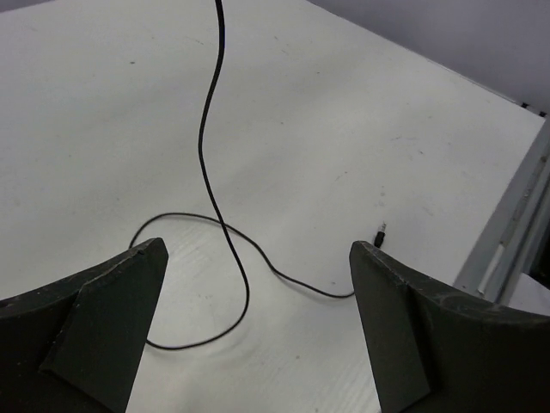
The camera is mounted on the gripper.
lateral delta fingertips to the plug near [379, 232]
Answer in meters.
Probably 0.115 m right.
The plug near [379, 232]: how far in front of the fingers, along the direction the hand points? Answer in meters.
Something like 0.115 m.
